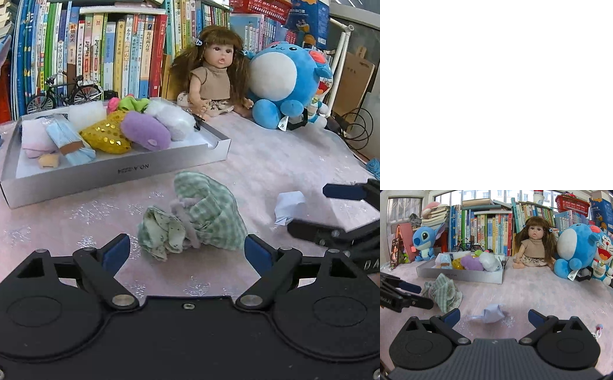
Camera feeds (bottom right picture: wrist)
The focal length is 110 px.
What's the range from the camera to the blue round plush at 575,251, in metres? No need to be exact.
0.28 metres
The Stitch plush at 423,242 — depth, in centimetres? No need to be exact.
42 centimetres
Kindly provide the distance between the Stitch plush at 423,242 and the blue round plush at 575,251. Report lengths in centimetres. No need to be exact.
64 centimetres
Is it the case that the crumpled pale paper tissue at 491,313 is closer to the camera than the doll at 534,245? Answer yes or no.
Yes
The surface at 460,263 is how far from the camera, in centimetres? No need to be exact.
34 centimetres
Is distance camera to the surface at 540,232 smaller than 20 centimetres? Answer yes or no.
No
